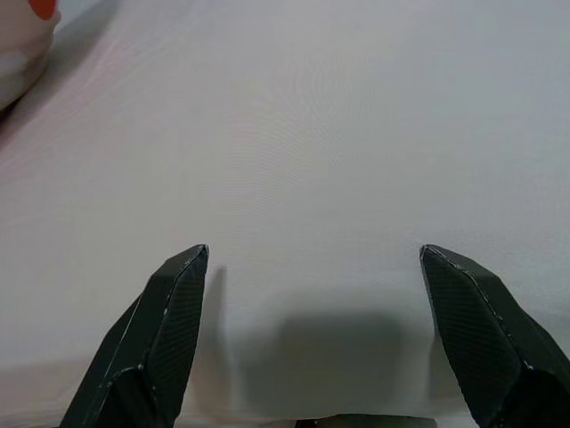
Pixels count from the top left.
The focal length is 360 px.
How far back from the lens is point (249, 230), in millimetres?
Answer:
136 millimetres.
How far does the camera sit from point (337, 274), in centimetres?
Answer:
11.5 centimetres.
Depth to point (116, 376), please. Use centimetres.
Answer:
6.2 centimetres.
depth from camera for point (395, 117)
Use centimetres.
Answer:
14.1 centimetres.
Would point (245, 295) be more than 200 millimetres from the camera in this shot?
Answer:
No.
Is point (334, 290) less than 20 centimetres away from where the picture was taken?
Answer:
Yes.
